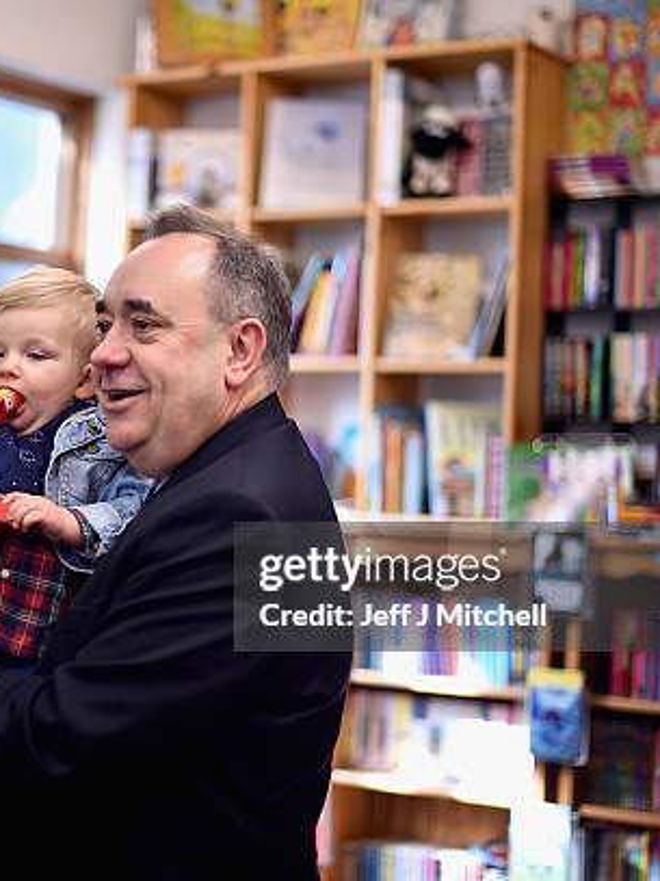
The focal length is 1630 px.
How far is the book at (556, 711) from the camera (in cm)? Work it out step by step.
Opposite edges: (557, 669), (556, 764)
Physical size ≈ 26.2 cm
Size in pixels = sqrt((557 - 556)^2 + (764 - 669)^2) = 95 px
Distance = focal length * physical size / size in pixels = 1630 * 26.2 / 95 = 449.5 cm
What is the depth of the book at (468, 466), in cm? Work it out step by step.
Opposite edges: (463, 402), (463, 517)
Physical size ≈ 35.5 cm
Size in pixels = 517 - 402 = 115 px
Distance = focal length * physical size / size in pixels = 1630 * 35.5 / 115 = 503.2 cm
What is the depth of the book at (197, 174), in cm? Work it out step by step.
Opposite edges: (155, 169), (240, 169)
Physical size ≈ 28.9 cm
Size in pixels = 240 - 155 = 85 px
Distance = focal length * physical size / size in pixels = 1630 * 28.9 / 85 = 554.2 cm
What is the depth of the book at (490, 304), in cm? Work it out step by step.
Opposite edges: (502, 253), (484, 356)
Physical size ≈ 31.8 cm
Size in pixels = sqrt((502 - 484)^2 + (356 - 253)^2) = 105 px
Distance = focal length * physical size / size in pixels = 1630 * 31.8 / 105 = 493.7 cm
